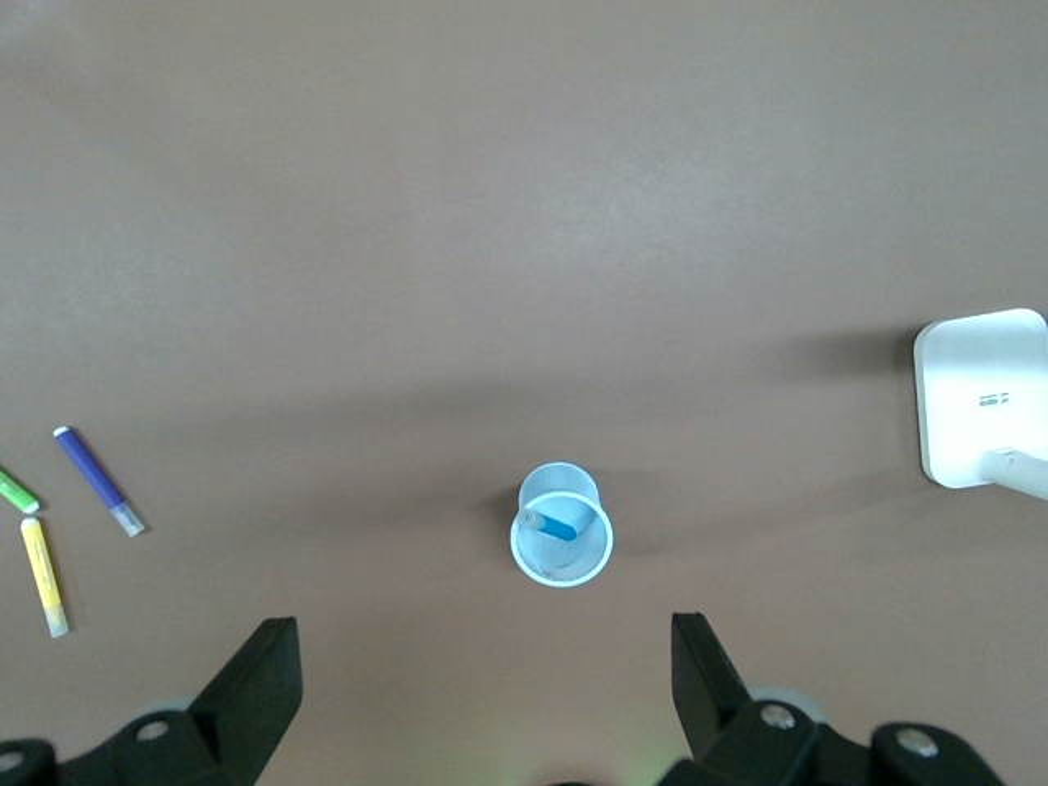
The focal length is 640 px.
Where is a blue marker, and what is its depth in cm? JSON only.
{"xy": [67, 438], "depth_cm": 64.2}
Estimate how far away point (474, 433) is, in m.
0.641
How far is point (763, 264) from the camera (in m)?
0.607
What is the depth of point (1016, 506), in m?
0.641
